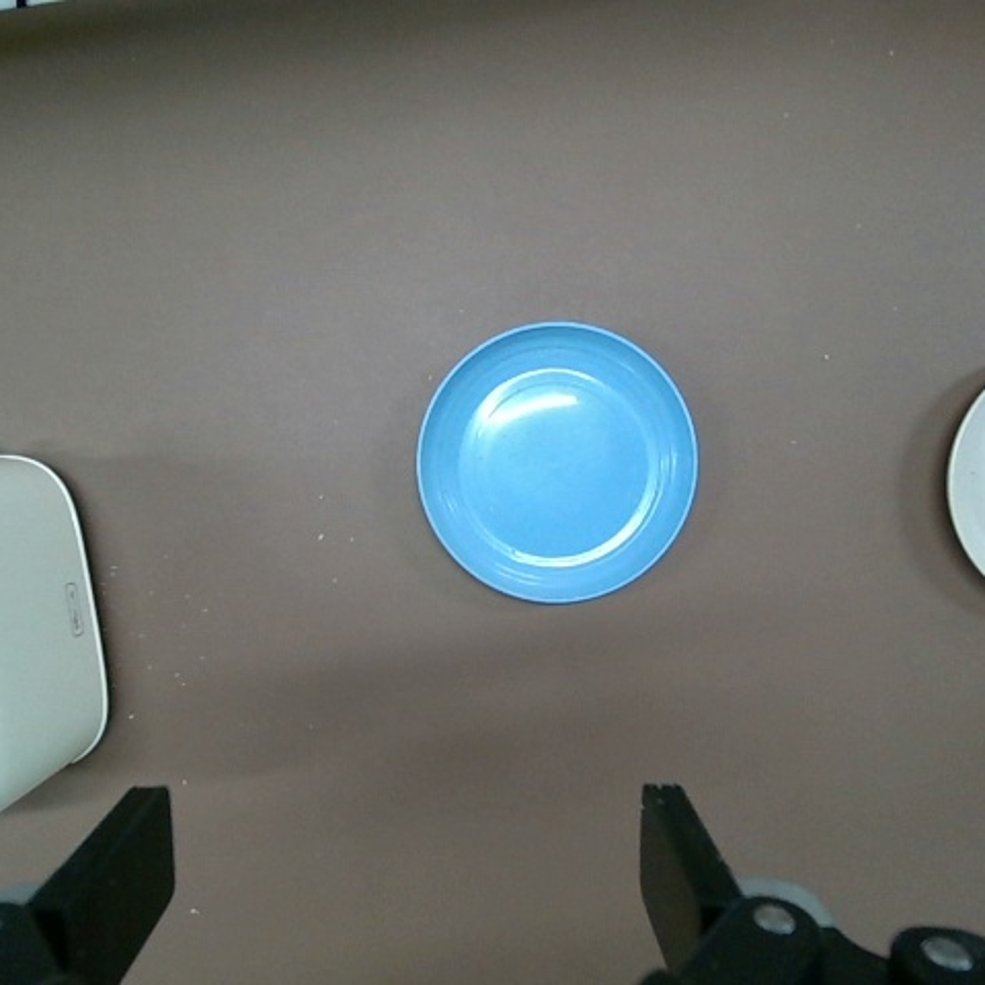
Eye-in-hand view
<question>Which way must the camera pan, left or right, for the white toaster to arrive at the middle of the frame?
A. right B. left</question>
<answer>B</answer>
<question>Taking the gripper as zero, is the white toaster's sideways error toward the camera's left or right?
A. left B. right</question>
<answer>A</answer>
